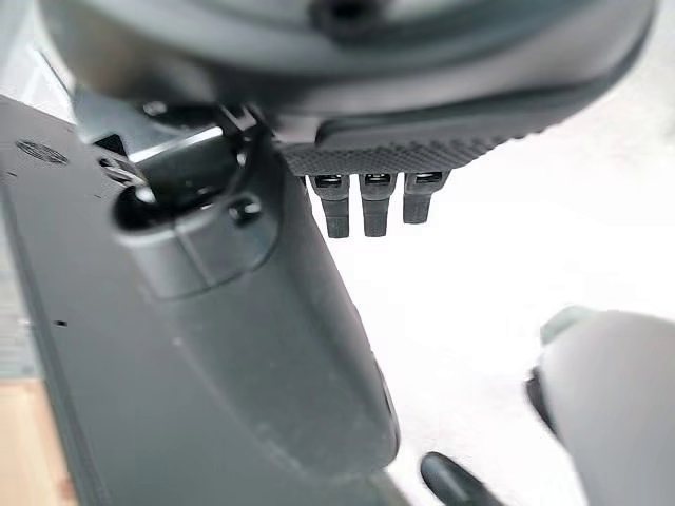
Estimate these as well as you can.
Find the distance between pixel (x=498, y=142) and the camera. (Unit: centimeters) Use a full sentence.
Judging by eye, pixel (x=498, y=142) is 7.1 cm from the camera.
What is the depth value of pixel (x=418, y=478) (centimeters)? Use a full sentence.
From the viewpoint of this photo, pixel (x=418, y=478) is 54.2 cm away.
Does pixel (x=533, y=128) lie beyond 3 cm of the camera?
yes
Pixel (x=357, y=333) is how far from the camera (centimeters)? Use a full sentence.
Pixel (x=357, y=333) is at a depth of 8.7 cm.
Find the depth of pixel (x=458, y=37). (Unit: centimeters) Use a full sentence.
The z-distance from the camera to pixel (x=458, y=37) is 4.9 cm.
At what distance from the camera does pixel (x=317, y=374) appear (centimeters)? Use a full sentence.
Pixel (x=317, y=374) lies at roughly 7.6 cm from the camera.
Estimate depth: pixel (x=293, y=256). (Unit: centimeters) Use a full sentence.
Pixel (x=293, y=256) lies at roughly 6.5 cm from the camera.
